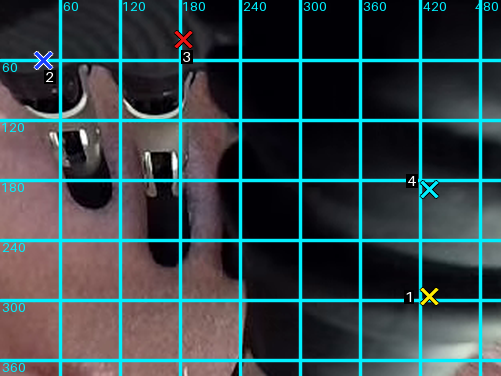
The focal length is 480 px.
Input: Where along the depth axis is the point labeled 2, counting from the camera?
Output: Around 0.088 metres.
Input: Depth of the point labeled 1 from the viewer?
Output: It's 0.054 metres away.
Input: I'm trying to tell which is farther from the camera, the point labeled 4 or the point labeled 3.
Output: Farther: the point labeled 3
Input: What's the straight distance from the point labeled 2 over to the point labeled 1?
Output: Best guess: 0.074 metres.
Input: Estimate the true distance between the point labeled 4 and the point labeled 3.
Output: Straight line: 0.042 metres.
